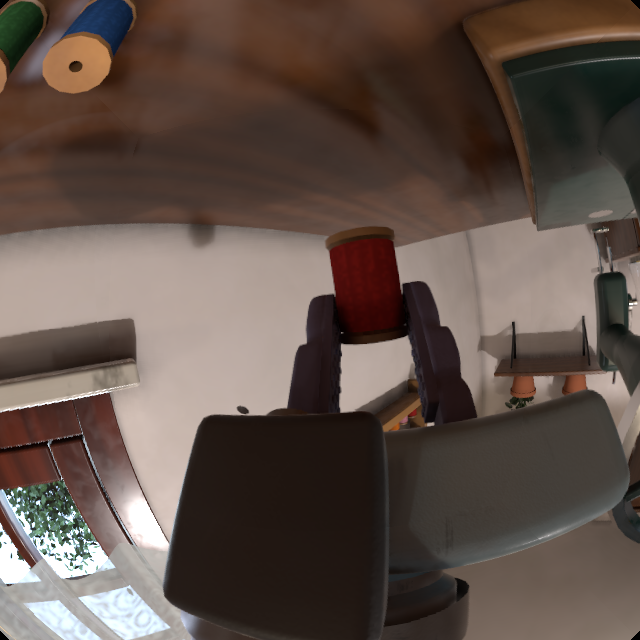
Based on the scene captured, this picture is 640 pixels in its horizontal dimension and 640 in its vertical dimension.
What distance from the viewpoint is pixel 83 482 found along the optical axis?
190mm

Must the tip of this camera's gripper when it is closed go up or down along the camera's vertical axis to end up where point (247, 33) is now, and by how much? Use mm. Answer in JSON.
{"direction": "up", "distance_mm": 133}

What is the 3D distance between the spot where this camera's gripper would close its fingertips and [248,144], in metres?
0.159

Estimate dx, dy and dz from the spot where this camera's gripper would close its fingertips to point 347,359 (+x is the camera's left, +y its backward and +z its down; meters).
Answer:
(-0.046, -0.407, 0.084)

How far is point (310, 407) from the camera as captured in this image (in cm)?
7.6

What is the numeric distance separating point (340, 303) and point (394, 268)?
25 mm

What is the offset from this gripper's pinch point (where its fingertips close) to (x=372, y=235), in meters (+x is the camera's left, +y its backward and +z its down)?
(-0.010, 0.025, -0.025)

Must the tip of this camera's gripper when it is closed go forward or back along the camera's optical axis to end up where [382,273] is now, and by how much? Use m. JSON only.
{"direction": "back", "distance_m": 0.024}

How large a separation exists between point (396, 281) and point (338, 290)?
0.074 feet

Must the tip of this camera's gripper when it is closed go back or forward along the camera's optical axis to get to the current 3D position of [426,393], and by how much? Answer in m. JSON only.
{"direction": "back", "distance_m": 0.048}

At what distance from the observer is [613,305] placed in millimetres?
203

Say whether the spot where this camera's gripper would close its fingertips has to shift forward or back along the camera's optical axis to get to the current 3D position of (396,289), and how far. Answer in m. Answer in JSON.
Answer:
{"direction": "back", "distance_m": 0.021}

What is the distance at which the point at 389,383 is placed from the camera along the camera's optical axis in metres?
0.625

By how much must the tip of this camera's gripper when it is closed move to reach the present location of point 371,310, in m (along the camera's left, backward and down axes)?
(-0.010, 0.024, 0.003)

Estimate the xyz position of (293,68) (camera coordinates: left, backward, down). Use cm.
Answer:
(1.5, -10.4, -14.2)

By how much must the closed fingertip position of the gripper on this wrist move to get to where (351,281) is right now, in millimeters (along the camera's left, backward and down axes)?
(-3, 22, -8)

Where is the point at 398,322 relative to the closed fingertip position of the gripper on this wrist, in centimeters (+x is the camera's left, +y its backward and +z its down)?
(-2.1, 2.1, 0.7)

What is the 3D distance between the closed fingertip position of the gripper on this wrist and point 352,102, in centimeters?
14.5

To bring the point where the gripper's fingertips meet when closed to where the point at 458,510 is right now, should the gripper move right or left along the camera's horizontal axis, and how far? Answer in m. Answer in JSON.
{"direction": "right", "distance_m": 0.017}

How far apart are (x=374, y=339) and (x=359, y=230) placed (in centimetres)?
4.0
